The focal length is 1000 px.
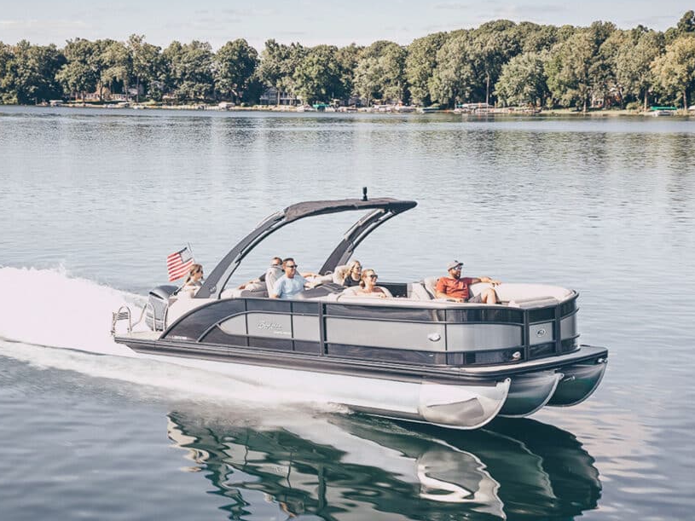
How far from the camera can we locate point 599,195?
150ft

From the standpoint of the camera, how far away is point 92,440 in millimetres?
14272

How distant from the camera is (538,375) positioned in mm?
13962

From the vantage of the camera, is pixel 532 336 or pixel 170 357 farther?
pixel 170 357

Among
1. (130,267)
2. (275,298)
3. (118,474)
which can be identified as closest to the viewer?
(118,474)

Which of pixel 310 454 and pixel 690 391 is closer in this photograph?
pixel 310 454

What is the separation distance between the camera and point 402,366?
14208mm

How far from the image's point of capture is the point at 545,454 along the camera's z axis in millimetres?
13931

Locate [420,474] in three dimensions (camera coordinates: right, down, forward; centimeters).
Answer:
(98, 285, 1331)

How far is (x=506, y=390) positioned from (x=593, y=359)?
1.82m

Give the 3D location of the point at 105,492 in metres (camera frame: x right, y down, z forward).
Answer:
(-3.00, 2.87, 12.39)

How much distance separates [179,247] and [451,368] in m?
18.6

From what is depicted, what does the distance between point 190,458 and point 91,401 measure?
315 centimetres

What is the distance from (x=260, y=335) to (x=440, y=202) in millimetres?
28511

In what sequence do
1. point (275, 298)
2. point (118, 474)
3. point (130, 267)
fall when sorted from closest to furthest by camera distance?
point (118, 474) < point (275, 298) < point (130, 267)

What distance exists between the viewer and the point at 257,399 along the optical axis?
15738 millimetres

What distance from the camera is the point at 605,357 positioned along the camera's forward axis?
1481 cm

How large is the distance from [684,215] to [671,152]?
36.0 metres

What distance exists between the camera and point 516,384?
13.9m

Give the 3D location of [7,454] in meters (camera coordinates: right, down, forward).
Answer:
(-4.64, 2.64, 13.68)

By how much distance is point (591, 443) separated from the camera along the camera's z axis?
46.7 ft

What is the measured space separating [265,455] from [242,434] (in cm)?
90

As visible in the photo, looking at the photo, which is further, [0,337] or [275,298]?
[0,337]
